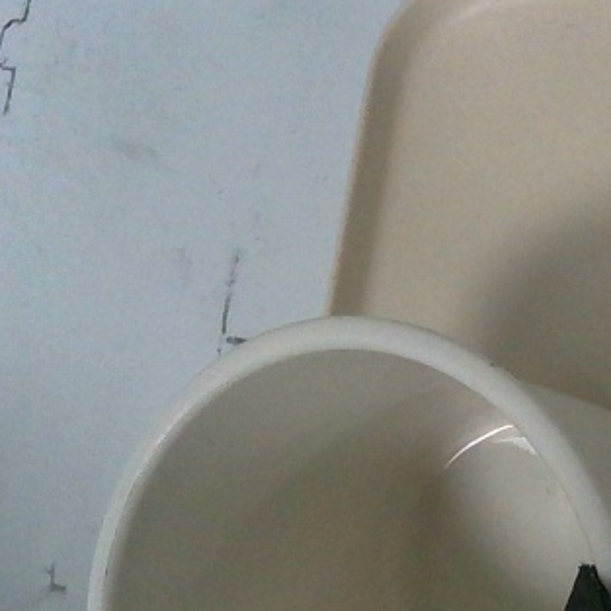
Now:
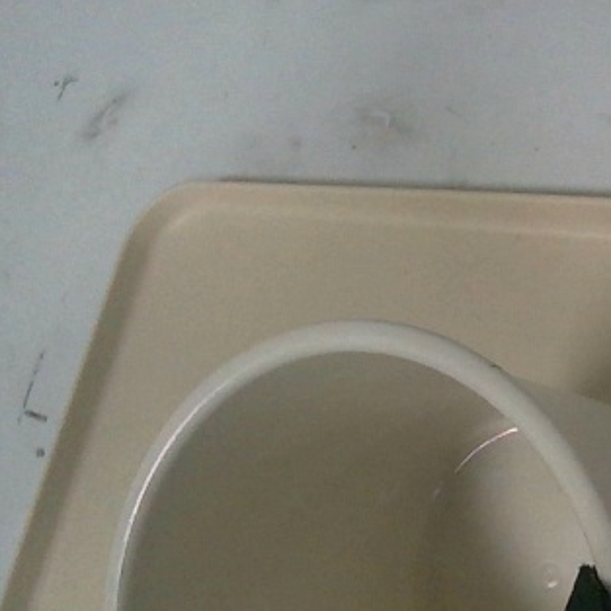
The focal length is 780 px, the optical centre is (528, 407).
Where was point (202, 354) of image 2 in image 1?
[535, 221]
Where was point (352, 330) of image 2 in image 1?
moved
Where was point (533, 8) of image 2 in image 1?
out of view
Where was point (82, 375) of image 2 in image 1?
[337, 274]
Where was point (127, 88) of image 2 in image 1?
out of view
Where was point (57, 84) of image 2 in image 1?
out of view
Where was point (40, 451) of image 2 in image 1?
hidden
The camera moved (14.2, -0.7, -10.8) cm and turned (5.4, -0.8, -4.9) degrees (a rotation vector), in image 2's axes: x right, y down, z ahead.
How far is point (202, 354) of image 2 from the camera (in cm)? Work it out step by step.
In image 1: (535, 221)
Lens distortion: small
With the camera's turn undone = (535, 221) rotated by (-5.4, 0.8, 4.9) degrees = (558, 299)
Disparity in x = 558 - 202 = 356 px
Pixels from centre = 558 - 528 = 30 px
Depth = (focal length * move right - pixels from centre * move ahead) / disparity = (780 * 14.2 - 30 * (-10.8)) / 356 = (11076 - (-324)) / 356 = 11400 / 356 = 32.0 cm
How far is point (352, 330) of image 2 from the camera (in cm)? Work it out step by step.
In image 1: it moved, so can't triangulate
Estimated depth ≈ 10.7 cm
